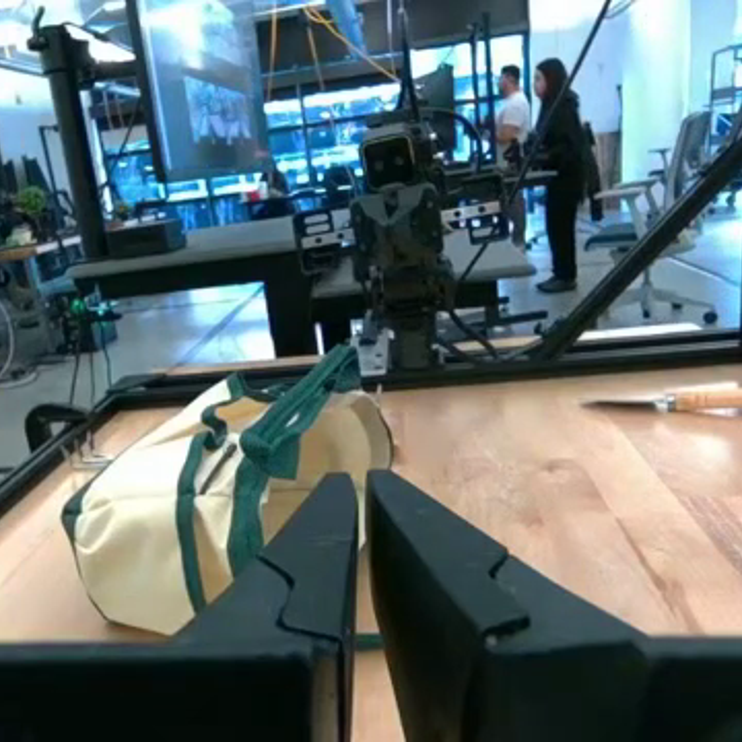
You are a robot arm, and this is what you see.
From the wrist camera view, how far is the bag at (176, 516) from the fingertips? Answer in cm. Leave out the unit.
24.3
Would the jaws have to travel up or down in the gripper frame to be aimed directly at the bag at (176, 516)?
down
